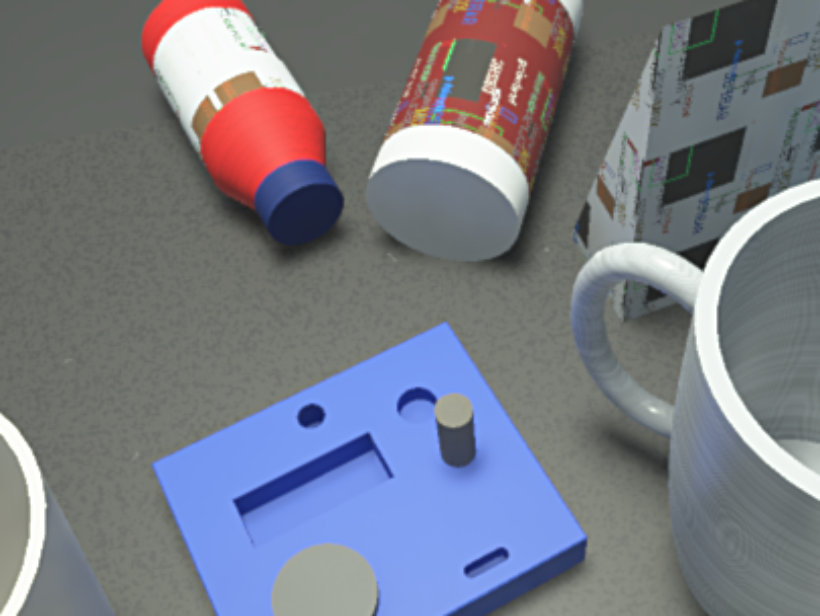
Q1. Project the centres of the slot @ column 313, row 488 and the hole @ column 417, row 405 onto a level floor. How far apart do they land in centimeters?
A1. 4.3

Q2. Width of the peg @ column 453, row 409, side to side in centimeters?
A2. 1.2

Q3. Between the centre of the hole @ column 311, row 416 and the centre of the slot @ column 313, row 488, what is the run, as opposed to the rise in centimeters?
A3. 2.6

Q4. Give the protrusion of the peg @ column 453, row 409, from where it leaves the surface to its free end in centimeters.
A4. 2.7

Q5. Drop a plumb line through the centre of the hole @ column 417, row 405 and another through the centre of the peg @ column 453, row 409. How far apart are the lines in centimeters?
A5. 2.1

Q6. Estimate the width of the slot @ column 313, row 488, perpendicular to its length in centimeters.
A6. 1.8

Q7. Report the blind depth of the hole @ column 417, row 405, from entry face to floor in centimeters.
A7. 0.9

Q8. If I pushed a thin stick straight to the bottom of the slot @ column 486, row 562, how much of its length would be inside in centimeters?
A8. 0.8

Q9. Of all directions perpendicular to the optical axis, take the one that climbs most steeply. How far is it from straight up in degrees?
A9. 56

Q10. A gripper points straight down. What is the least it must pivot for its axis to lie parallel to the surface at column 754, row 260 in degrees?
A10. 0

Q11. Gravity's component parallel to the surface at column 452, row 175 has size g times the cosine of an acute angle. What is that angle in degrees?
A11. 1

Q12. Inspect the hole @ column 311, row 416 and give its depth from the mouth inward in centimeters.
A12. 1.3

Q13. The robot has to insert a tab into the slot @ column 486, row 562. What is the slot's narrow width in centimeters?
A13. 0.5

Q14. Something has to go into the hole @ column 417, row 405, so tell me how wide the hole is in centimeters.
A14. 1.4

